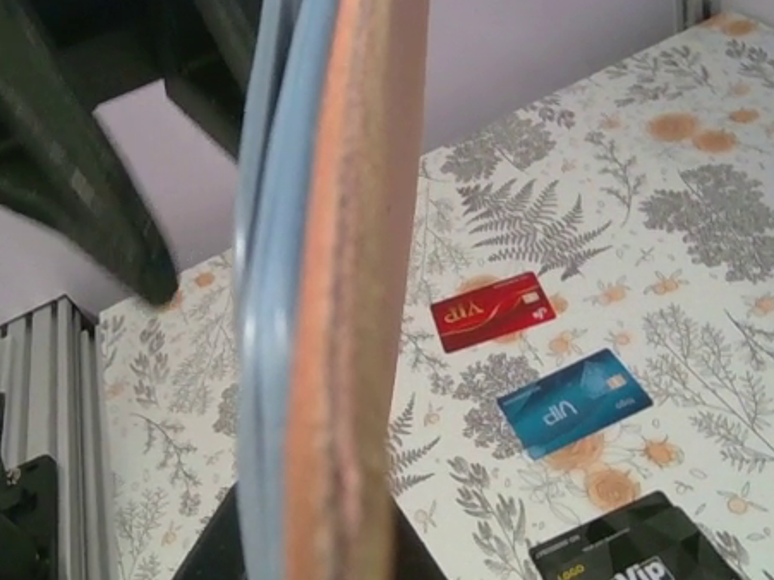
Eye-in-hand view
The maximum extent of the blue card near (575,402) is roughly 8.5 cm.
Side to side, the width of the blue card near (575,402) is about 4.6 cm.
Of the black card near (646,579) and the blue card near (575,402), the shallower in depth is the black card.
